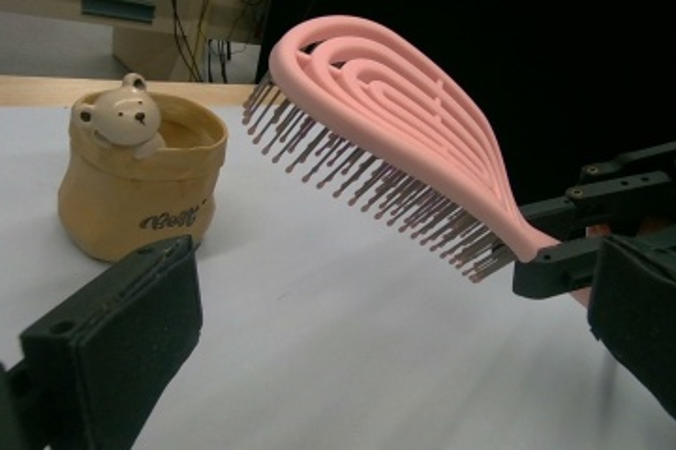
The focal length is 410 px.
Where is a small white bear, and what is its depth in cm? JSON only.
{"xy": [122, 119], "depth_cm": 17.8}
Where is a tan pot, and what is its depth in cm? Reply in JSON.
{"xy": [134, 201], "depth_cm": 20.9}
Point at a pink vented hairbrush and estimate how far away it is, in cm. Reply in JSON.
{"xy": [361, 113], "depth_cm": 11.9}
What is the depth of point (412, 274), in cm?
33.7
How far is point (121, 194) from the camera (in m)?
0.204
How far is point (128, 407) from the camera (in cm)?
6.7
